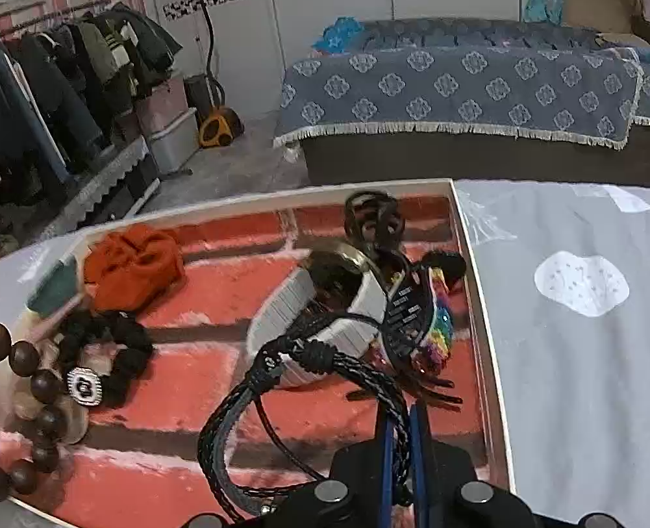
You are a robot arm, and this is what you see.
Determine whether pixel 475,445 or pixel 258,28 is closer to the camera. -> pixel 475,445
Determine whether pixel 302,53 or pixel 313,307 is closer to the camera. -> pixel 313,307
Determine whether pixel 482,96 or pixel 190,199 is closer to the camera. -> pixel 482,96
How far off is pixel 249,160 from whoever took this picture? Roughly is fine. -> approximately 2.6 meters
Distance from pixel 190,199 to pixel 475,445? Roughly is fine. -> approximately 2.4 meters
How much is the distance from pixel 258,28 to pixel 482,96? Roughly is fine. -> approximately 2.5 meters
